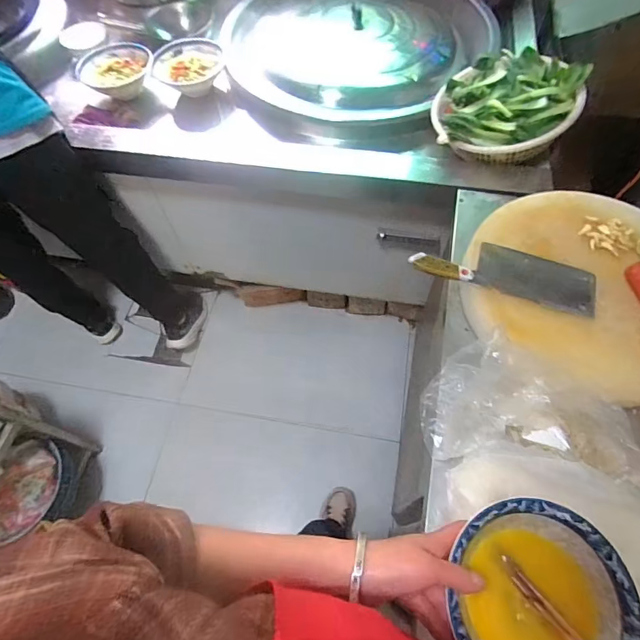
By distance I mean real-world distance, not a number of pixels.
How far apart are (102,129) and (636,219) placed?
121.5 cm

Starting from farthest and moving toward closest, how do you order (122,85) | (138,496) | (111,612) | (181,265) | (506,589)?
1. (181,265)
2. (138,496)
3. (122,85)
4. (506,589)
5. (111,612)

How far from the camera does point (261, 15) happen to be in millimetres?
1194

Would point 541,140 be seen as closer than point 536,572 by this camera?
No

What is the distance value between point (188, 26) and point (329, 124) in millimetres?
559

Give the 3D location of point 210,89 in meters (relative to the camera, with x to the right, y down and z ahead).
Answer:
(-0.309, -0.649, 1.157)

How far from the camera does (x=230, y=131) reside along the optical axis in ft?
3.790

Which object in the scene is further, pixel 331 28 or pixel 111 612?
pixel 331 28

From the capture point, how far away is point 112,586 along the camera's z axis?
16.5 centimetres

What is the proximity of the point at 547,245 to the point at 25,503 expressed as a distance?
1392mm

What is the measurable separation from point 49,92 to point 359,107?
2.986ft

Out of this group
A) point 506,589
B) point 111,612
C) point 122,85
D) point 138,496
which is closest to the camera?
point 111,612

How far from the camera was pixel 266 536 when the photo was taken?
331 mm

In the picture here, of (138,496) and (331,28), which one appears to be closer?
(331,28)

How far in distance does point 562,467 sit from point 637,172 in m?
0.946

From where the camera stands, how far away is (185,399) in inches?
62.68

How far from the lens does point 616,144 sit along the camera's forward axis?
1114mm

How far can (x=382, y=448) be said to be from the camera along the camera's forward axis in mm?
1335

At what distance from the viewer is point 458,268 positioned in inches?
27.66

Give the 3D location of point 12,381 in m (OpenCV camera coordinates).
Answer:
(-1.191, 0.238, 1.594)

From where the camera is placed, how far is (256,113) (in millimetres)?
1164

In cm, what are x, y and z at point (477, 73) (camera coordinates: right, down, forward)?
(37.7, -59.0, 98.5)

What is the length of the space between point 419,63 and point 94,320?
1.382 metres
